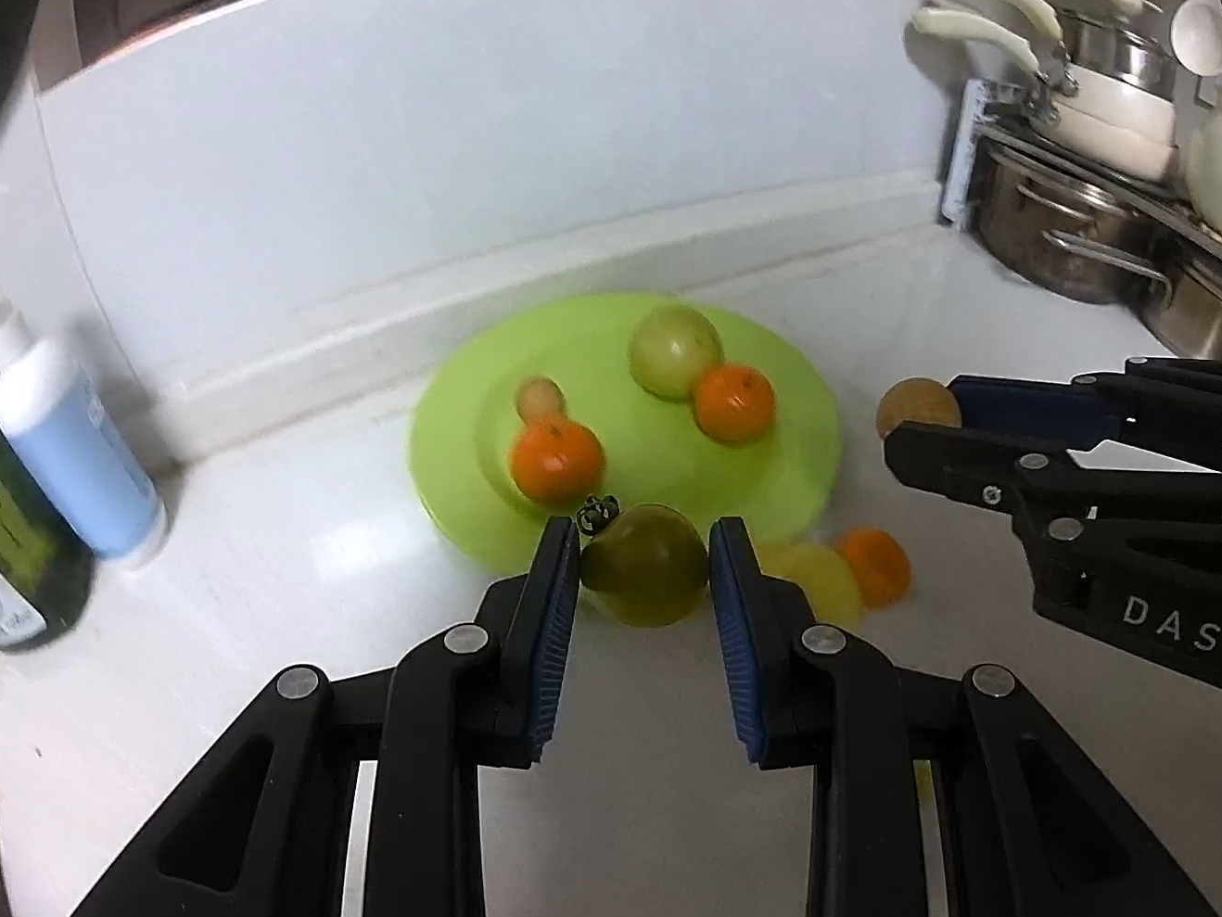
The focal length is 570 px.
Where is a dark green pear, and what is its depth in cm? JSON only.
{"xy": [645, 564], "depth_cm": 11.2}
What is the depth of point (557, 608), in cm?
9.0
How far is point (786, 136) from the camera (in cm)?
40.1
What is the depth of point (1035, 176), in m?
0.391
